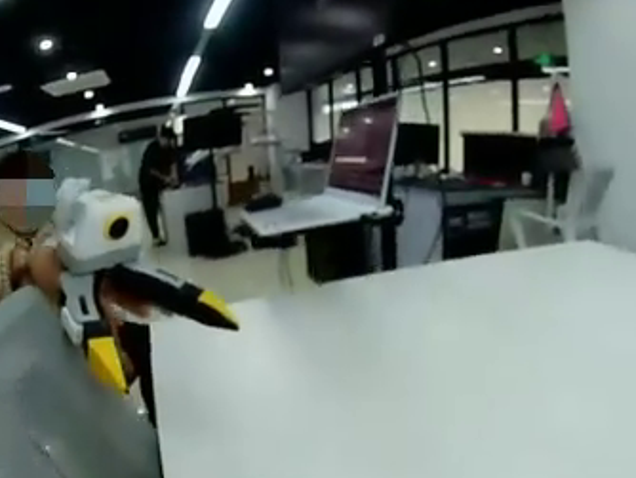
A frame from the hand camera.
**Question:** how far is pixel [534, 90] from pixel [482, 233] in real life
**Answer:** The distance is about 5.5 feet.

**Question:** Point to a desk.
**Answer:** [591, 387]

